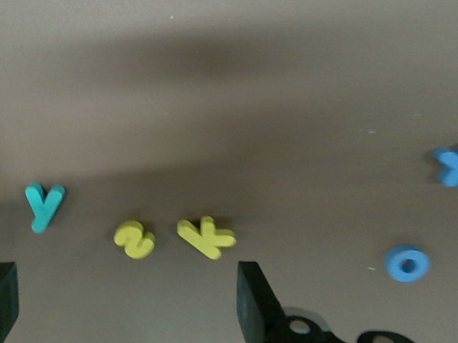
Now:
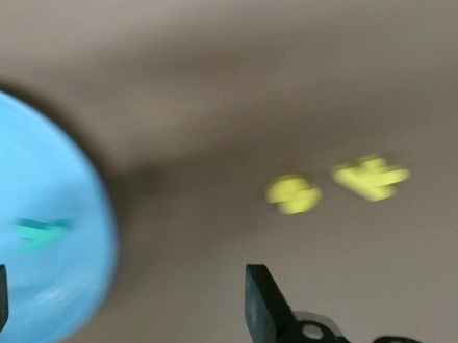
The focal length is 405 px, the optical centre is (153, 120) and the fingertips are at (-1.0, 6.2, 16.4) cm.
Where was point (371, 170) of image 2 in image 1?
[210, 231]
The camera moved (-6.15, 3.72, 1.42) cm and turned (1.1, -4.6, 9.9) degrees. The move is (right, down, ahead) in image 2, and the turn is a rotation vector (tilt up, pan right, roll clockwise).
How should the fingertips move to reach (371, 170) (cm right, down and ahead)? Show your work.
Match in image 1: (210, 231)
Lens distortion: small
Without the rotation = (210, 231) rotated by (-1.1, 4.6, -9.9) degrees = (263, 227)
Disparity in x = 263 - 371 = -108 px
Pixels from centre = 263 - 153 = 110 px
Depth = (focal length × move right - pixels from centre × move ahead) / disparity = (405 × (-6.15) - 110 × 1.42) / (-108) = (-2490.75 - 156.2) / (-108) = -2646.95 / (-108) = 24.5 cm
Right of the camera = (x - centre x) × depth / focal length = (371 - 153) × 24.5 / 405 = 13.2 cm
Down from the camera = (y - centre y) × depth / focal length = (170 - 120) × 24.5 / 405 = 3.0 cm
Offset = (right, down, depth) - fingertips = (13.2, 3.0, 24.5) - (-1.0, 6.2, 16.4) = (14.2, -3.2, 8.1) cm
Would closing now pinch that exact spot? no
